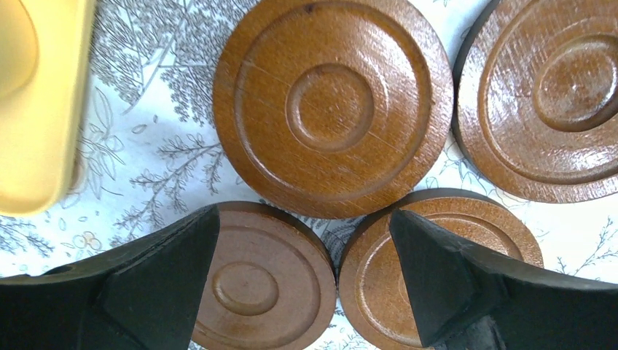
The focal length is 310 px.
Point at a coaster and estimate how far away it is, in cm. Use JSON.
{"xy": [333, 90], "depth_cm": 14.6}
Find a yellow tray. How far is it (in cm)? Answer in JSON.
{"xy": [46, 25], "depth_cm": 14.5}
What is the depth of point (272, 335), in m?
0.20
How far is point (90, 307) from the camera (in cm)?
6.4
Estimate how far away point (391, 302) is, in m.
0.18
